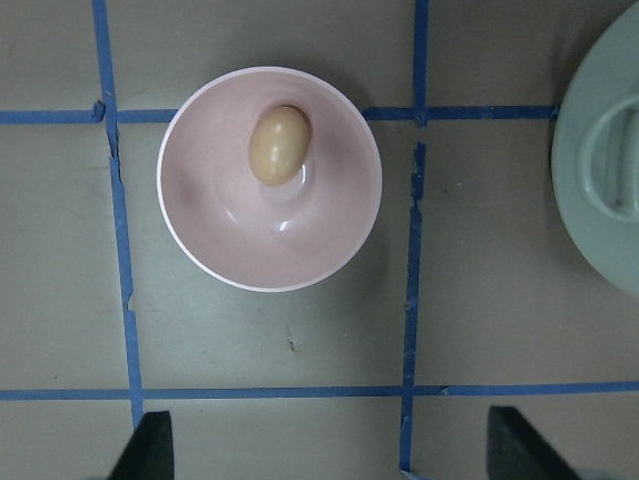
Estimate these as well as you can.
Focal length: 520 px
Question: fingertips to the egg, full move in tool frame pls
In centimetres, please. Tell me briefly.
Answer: It needs 1.6cm left, 10.7cm up and 20.5cm forward.

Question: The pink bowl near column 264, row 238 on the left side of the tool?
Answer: Yep.

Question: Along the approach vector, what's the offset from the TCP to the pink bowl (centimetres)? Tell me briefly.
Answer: 24.2cm ahead.

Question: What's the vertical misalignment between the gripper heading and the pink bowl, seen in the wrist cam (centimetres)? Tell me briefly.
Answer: It's 3.1cm up.

